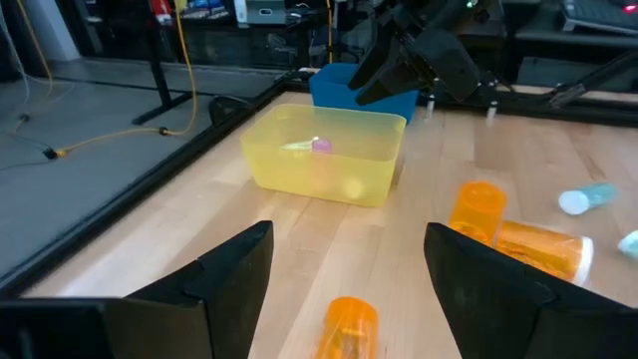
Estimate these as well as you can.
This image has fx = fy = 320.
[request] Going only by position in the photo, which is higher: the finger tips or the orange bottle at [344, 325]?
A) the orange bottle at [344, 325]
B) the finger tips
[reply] B
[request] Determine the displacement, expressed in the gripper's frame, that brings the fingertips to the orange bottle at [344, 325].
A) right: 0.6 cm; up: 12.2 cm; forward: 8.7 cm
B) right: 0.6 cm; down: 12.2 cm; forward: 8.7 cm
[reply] B
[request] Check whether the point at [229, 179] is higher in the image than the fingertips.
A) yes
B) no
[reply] A
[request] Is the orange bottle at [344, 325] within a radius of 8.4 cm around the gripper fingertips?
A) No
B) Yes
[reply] A
